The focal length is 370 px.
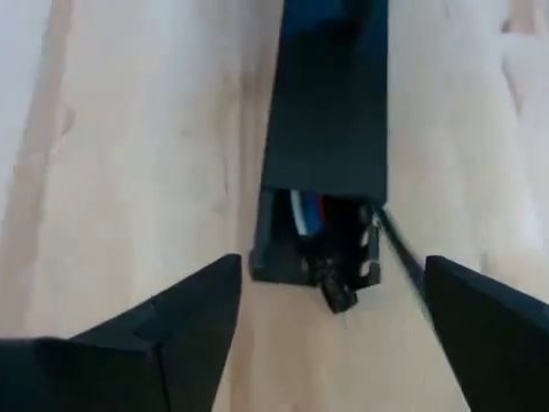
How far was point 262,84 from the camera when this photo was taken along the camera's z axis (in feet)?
0.691

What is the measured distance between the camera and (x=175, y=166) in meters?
0.189

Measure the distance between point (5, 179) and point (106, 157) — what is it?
0.150ft

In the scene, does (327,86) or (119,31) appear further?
(119,31)

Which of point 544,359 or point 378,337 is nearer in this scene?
point 544,359

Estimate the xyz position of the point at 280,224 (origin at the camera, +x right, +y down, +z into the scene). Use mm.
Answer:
(3, 9, 167)

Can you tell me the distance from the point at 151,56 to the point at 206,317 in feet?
0.593

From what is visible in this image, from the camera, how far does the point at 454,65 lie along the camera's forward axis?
0.224 metres

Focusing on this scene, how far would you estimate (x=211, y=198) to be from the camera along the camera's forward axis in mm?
184

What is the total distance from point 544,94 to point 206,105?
0.208 m

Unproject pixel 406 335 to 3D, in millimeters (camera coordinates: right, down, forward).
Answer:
(60, 59, 164)

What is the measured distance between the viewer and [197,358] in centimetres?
7.4

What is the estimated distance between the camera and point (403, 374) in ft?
0.517

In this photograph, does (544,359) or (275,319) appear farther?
(275,319)

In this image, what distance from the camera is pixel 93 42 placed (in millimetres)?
214

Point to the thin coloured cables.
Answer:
(315,214)

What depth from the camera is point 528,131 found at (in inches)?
8.25

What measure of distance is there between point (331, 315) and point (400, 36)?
0.588 feet
